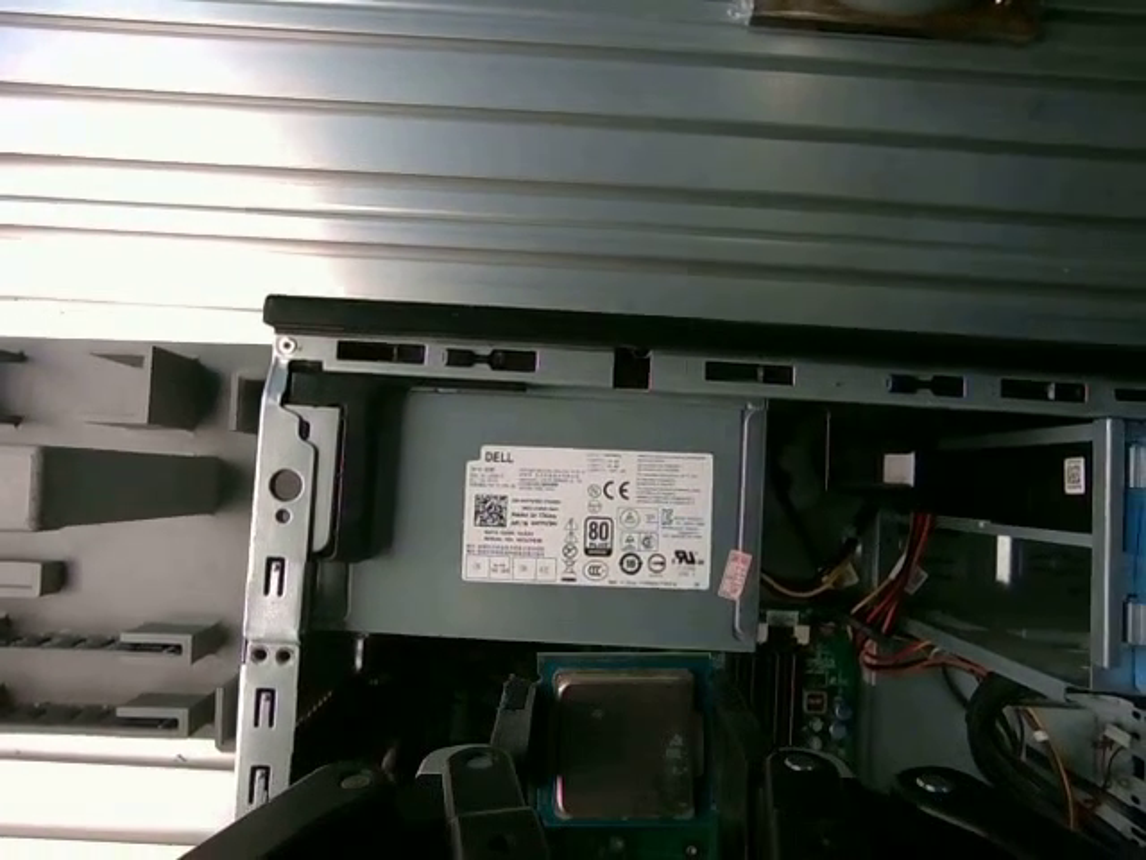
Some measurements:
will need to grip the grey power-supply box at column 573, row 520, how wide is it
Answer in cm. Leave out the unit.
7.7
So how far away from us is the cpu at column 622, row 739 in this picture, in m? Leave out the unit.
0.151
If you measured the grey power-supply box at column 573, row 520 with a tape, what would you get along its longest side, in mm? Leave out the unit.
114
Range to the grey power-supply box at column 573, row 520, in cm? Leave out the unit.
22.2
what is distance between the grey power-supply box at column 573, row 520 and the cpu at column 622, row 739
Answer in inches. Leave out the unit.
3.2
